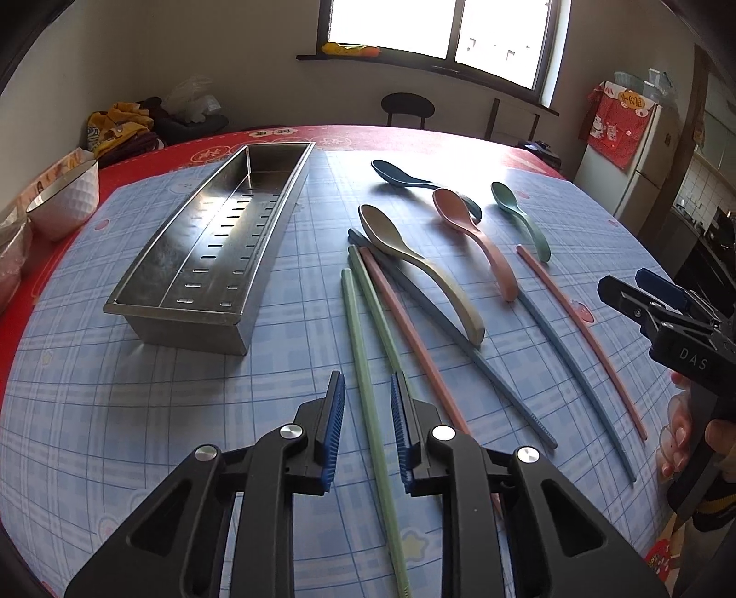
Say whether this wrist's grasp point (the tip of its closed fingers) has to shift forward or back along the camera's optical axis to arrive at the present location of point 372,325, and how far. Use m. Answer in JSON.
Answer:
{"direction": "forward", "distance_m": 0.049}

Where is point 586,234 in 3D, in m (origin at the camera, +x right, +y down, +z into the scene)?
(0.344, -0.112, 0.332)

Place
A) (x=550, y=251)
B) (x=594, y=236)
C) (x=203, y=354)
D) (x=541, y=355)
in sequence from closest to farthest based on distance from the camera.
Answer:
(x=203, y=354)
(x=541, y=355)
(x=550, y=251)
(x=594, y=236)

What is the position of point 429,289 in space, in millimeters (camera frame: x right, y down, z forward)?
(48, -13, 207)

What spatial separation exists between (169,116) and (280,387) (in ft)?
3.67

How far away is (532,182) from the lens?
17.27 inches

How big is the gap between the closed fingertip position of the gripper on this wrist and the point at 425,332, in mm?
64

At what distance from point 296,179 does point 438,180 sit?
0.701 feet

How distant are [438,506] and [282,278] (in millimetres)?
176

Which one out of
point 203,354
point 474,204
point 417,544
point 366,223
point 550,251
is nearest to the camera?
point 417,544

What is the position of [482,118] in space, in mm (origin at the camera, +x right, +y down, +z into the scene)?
(646, -1034, 1214)

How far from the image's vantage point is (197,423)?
12.2 cm

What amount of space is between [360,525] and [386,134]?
61.2cm

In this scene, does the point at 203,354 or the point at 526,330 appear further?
the point at 526,330

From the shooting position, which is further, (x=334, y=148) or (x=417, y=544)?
(x=334, y=148)

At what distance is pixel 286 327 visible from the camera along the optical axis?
171 millimetres

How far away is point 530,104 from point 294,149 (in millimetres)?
1695

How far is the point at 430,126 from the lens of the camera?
121.6cm

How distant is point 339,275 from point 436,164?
12.41 inches

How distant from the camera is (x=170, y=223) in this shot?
17.3 cm

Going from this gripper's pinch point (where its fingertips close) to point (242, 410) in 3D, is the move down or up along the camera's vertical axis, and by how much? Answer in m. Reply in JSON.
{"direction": "down", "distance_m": 0.020}

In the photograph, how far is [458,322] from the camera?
18.7 cm

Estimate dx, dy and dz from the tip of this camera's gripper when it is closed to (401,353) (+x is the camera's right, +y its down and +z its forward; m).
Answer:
(0.022, -0.006, 0.036)

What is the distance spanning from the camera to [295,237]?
0.23 m

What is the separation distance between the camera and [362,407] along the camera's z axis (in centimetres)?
14.2

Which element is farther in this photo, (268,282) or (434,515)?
(268,282)

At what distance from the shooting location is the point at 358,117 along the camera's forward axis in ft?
3.66
